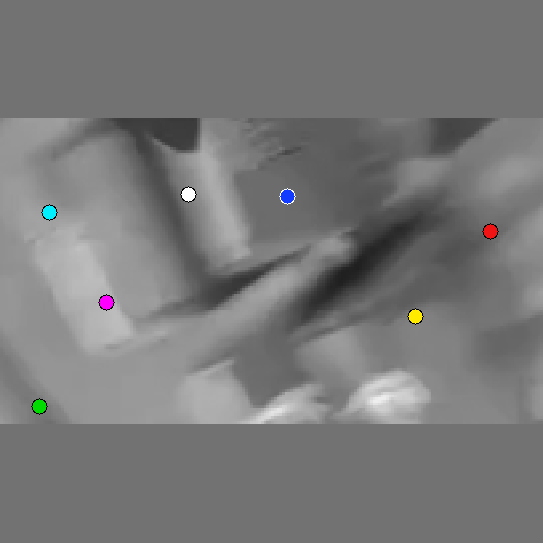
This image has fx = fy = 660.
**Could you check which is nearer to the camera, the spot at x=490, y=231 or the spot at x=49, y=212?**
spot at x=49, y=212

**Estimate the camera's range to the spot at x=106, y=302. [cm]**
22

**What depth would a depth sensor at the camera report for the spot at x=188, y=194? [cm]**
20

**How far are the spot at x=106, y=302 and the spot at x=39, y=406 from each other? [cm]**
180

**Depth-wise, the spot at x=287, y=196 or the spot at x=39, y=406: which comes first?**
spot at x=287, y=196

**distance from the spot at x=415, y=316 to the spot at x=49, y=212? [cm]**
12

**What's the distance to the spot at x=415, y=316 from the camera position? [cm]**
18

